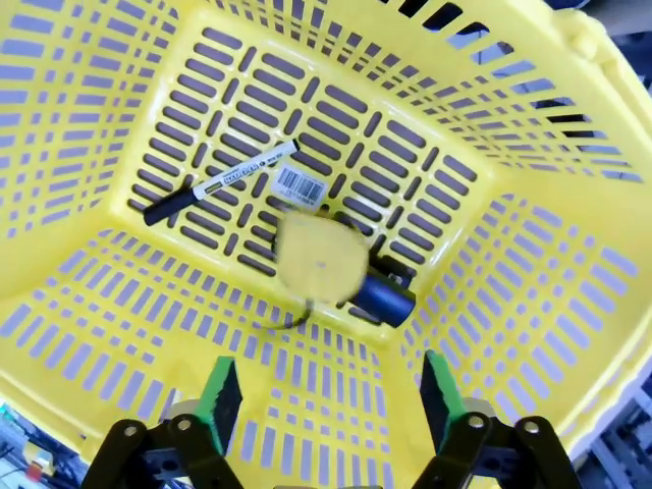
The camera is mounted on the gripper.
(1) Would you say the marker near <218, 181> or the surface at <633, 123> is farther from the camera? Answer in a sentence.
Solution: Of the marker near <218, 181> and the surface at <633, 123>, the more remote from the camera is the marker near <218, 181>.
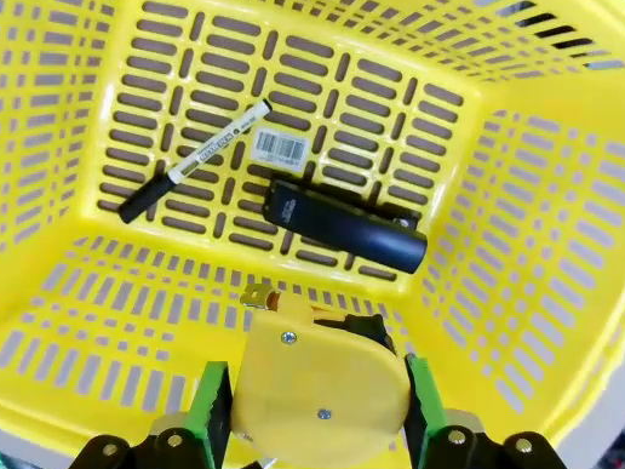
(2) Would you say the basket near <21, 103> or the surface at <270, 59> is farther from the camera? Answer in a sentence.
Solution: Of the basket near <21, 103> and the surface at <270, 59>, the more remote from the camera is the surface at <270, 59>.
